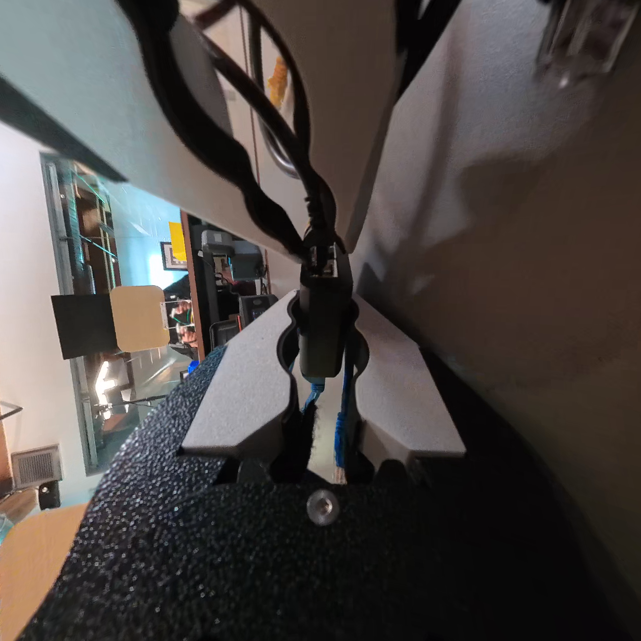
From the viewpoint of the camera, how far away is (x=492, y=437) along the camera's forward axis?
0.066 metres

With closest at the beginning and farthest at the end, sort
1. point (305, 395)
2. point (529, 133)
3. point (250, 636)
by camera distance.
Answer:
point (250, 636), point (529, 133), point (305, 395)

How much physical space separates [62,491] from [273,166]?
4514 mm

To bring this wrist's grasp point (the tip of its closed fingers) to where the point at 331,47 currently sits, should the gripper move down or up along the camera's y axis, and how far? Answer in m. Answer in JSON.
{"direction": "up", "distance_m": 0.033}

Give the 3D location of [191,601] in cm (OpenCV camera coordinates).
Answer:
(-1.9, 4.1, 3.9)

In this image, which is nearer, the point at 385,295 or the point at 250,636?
the point at 250,636

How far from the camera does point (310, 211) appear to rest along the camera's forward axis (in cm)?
9.8

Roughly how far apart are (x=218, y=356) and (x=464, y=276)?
0.274 ft

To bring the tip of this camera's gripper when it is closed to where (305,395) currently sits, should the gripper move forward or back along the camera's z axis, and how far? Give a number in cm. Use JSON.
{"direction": "forward", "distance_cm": 13.4}

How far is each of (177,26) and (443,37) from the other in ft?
0.250

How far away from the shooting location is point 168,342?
4.942 feet

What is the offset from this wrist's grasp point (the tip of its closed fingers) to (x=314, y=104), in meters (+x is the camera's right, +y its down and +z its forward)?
(-0.001, -0.029, -0.097)

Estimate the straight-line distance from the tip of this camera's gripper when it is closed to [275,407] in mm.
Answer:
89

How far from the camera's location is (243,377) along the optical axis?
82mm

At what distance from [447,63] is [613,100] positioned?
0.052 m

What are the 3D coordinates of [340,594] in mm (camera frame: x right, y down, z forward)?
(3, 41, 40)

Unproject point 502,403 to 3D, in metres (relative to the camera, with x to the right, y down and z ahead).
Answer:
(0.052, 0.024, 0.077)

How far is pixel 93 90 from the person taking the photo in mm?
47

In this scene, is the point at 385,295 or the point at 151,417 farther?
the point at 385,295

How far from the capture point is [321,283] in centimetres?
10.5

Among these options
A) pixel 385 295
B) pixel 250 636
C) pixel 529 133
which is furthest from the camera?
pixel 385 295

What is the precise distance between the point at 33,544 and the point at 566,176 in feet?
1.986

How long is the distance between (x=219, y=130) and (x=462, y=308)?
0.088 meters

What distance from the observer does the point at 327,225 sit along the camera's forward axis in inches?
3.60

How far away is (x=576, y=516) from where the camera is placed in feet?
0.206

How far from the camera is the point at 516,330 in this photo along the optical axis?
0.234ft
